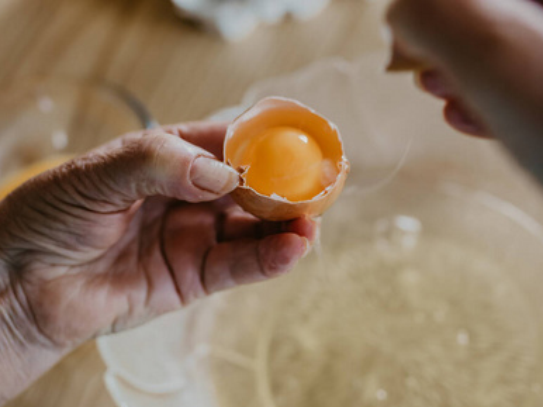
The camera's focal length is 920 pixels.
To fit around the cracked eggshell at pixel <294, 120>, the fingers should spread 47 mm.
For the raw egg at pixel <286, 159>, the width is 45 mm.
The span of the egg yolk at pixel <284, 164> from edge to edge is 31 mm.
